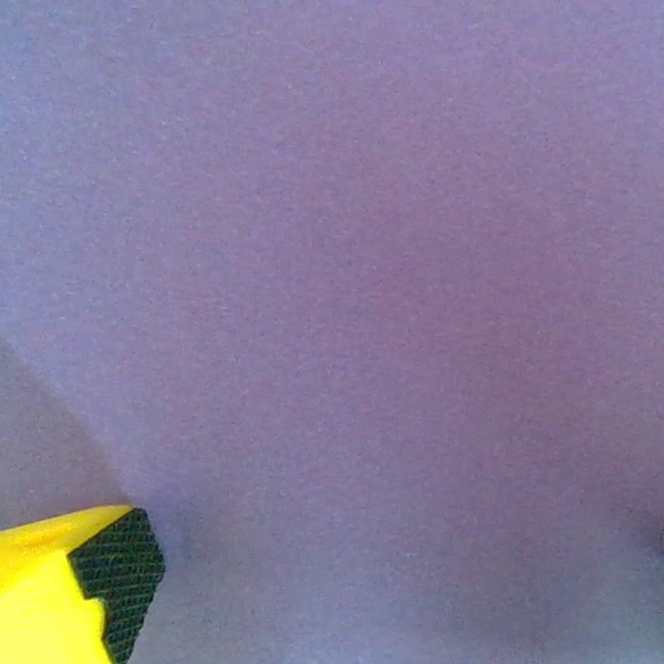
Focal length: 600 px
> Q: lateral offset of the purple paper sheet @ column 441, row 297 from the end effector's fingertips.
right 2 millimetres
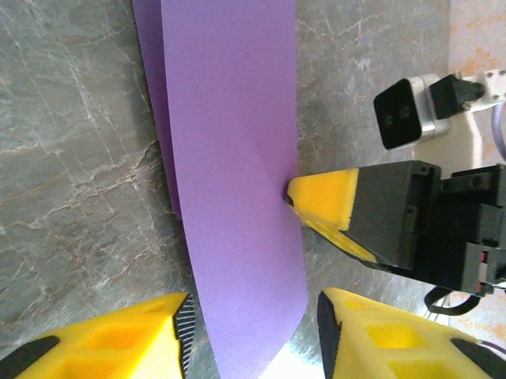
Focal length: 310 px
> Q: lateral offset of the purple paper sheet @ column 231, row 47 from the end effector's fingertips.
left 11 millimetres
